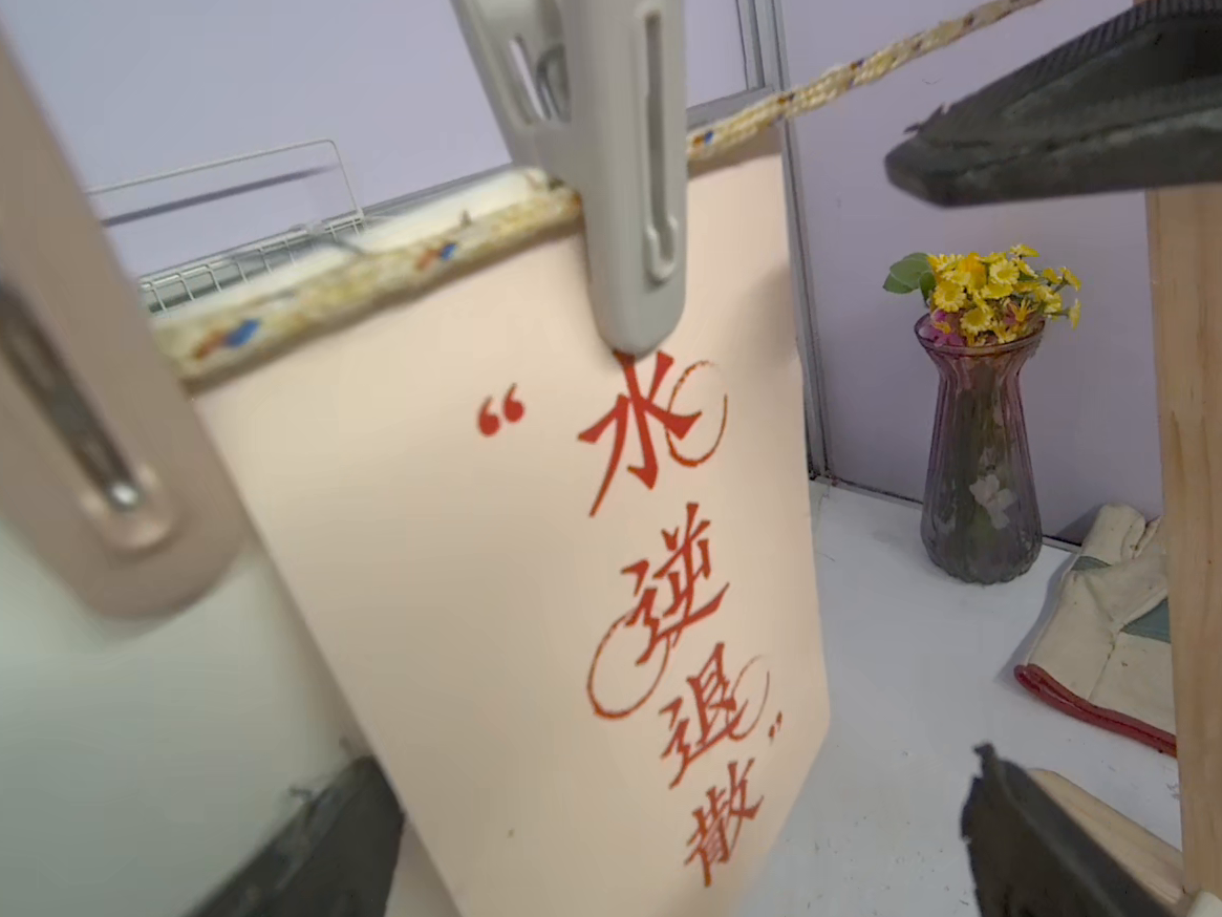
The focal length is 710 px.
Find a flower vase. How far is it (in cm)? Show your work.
Location: (984, 526)
Endpoints: (979, 345), (979, 582)
Size in the image = 582 - 345 = 237 px
True size: about 20.5 cm
Depth = focal length * true size / size in the image = 710 * 20.5 / 237 = 61.4 cm
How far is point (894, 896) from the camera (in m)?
0.418
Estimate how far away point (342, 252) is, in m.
0.076
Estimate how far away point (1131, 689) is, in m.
0.492
